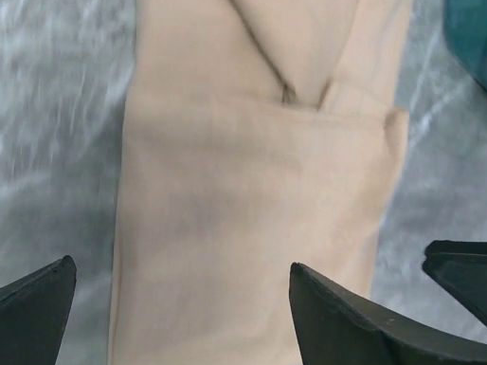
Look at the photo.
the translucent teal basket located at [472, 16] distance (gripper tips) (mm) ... 354
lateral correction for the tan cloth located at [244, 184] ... right
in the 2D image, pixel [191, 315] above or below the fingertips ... below
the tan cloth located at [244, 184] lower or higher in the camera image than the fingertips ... higher
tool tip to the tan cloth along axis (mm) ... 98
